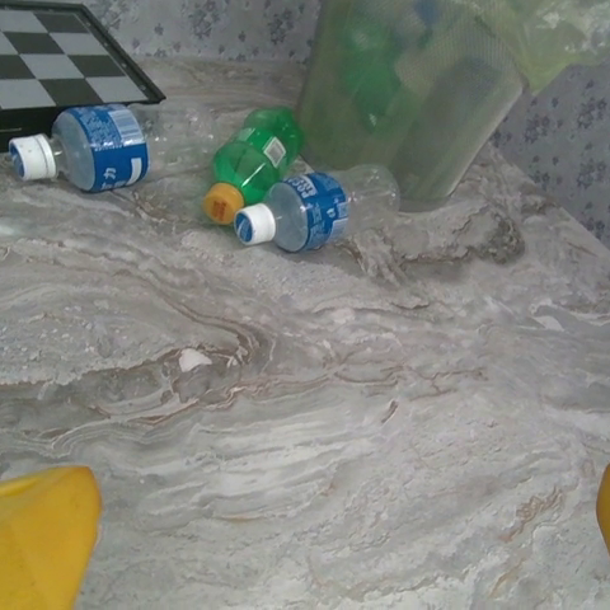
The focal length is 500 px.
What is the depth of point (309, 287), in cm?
42.9
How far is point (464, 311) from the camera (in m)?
0.479
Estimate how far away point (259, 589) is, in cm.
26.7
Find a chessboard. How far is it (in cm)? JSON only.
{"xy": [15, 51], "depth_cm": 43.6}
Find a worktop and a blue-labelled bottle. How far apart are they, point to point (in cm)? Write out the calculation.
Worktop: pixel (346, 407), depth ≈ 36.3 cm
Blue-labelled bottle: pixel (305, 211), depth ≈ 40.6 cm
Offset across the image ≈ 15.4 cm
Depth offset = 40.6 − 36.3 = 4.3 cm
Distance = √(offset across the image² + depth offset²) = √(15.4² + 4.3²) = 16.0 cm
